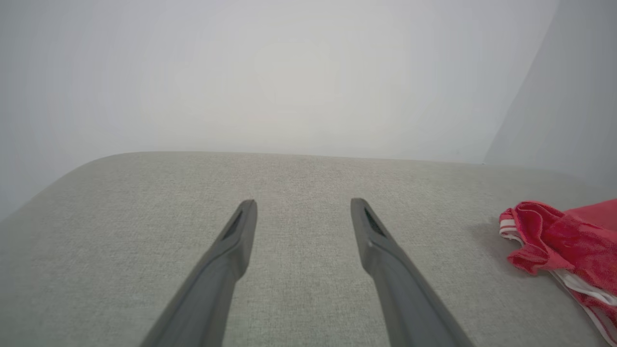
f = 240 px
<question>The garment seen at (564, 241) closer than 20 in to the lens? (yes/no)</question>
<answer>Yes</answer>
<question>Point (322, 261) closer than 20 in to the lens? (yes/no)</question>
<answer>Yes</answer>
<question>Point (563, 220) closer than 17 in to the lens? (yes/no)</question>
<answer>Yes</answer>
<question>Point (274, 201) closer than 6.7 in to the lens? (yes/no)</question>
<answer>No</answer>
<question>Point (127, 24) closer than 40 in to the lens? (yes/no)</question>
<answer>Yes</answer>
